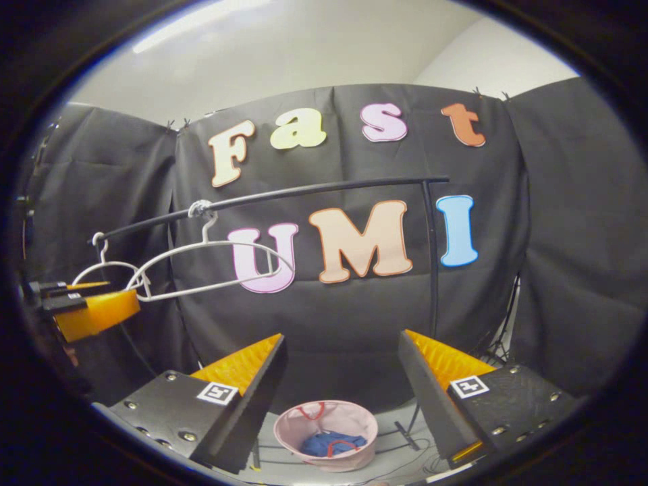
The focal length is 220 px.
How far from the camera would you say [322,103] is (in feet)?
2.51

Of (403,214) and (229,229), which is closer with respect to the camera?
(403,214)

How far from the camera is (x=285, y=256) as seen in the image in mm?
827

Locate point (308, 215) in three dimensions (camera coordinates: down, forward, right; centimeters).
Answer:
(-11.6, 80.3, -5.8)

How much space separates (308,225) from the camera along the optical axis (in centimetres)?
80.5

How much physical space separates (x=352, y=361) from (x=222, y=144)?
49.13 inches

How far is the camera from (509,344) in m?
0.72

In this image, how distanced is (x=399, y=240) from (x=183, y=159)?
1.15 meters

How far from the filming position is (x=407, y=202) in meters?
0.74

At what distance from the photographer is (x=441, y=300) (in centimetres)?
72.0

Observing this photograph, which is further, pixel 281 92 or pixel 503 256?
pixel 281 92

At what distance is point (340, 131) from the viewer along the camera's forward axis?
2.527 feet

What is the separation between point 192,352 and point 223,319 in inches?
13.67

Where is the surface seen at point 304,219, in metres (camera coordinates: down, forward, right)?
(-0.100, 0.807, -0.073)

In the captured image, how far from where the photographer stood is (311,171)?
0.80m

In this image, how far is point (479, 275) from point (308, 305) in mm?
701

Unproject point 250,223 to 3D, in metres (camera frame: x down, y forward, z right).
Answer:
(-0.091, 0.854, -0.306)

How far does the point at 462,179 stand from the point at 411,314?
0.64 meters

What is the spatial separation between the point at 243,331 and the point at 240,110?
46.64 inches

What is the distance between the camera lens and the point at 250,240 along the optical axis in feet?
2.79
